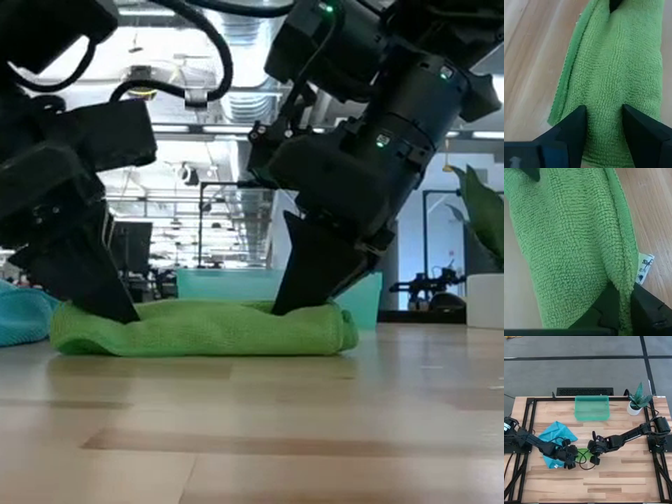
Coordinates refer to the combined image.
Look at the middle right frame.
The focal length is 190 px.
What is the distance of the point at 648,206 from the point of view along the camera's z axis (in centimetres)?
12.8

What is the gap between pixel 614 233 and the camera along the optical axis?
0.102 m

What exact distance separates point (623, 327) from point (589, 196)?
74 millimetres

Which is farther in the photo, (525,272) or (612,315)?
(525,272)

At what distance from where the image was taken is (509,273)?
0.442 feet

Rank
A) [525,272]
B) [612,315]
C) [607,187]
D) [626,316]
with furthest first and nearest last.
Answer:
[525,272] → [607,187] → [626,316] → [612,315]

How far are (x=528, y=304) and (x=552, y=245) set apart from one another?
46 mm

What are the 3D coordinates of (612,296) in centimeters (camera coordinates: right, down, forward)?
(1.1, 2.0, 8.4)

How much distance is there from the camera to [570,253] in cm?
10.8

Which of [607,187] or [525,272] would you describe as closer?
[607,187]

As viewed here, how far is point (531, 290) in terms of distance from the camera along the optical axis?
129 mm

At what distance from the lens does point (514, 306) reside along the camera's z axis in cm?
12.9

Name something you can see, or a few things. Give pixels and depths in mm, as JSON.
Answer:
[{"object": "small white tag", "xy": [645, 267], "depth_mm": 118}]

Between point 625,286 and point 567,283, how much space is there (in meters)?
0.034

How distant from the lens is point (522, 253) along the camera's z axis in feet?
0.409

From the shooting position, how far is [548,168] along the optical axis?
0.119 meters

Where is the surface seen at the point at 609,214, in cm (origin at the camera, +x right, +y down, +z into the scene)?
(1.2, -2.1, 10.4)
